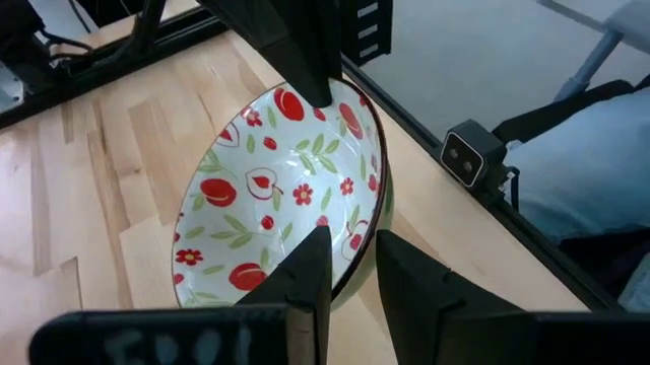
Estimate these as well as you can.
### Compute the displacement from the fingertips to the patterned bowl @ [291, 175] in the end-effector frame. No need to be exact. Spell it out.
Left by three centimetres; up by zero centimetres; forward by seven centimetres

